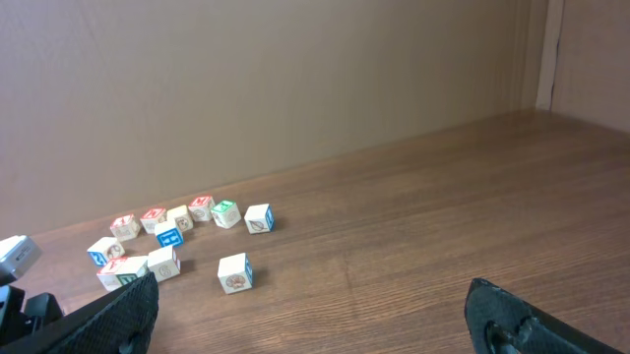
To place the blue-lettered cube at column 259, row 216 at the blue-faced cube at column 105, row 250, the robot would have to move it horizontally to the left in the image.
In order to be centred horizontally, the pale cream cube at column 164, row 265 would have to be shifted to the right.
